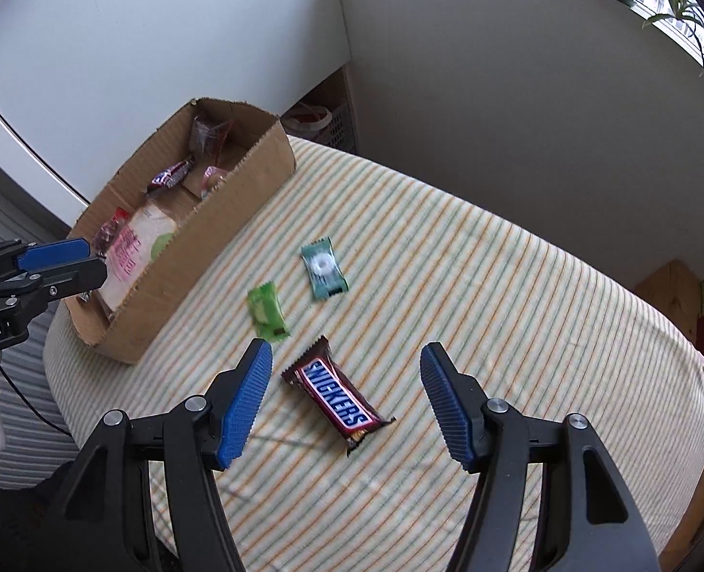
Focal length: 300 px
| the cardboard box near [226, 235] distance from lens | 24.8 cm |
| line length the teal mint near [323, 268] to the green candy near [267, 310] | 5.5 cm |
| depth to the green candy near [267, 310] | 22.4 cm |
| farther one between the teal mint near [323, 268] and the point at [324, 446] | The teal mint near [323, 268] |
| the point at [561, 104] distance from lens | 37.3 cm |
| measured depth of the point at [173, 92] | 30.4 cm |
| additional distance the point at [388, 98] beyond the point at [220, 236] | 38.0 cm |
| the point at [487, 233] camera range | 22.8 cm |
